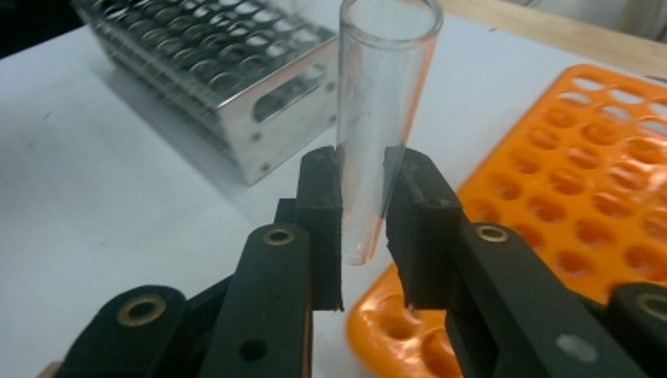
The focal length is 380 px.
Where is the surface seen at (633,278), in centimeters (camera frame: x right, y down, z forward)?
(12.7, 3.8, 15.7)

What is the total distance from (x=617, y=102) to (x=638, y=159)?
0.046 meters

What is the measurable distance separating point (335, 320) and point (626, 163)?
0.175 meters

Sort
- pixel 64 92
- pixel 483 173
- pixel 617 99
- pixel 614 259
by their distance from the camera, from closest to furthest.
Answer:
pixel 614 259 < pixel 483 173 < pixel 617 99 < pixel 64 92

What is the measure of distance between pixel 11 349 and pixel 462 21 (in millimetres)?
452

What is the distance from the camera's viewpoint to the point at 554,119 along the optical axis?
22.3cm

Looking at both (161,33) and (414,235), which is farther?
(161,33)

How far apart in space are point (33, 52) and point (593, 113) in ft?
1.807

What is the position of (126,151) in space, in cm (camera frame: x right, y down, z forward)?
(-17.1, -3.1, 30.9)

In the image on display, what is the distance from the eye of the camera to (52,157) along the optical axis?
0.311m

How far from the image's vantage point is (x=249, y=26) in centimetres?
27.1

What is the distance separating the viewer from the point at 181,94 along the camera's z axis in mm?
266

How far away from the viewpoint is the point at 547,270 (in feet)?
0.206

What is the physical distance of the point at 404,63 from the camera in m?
0.060

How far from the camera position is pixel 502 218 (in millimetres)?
180

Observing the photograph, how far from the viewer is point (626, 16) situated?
1.262 meters

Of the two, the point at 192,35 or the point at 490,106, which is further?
the point at 490,106
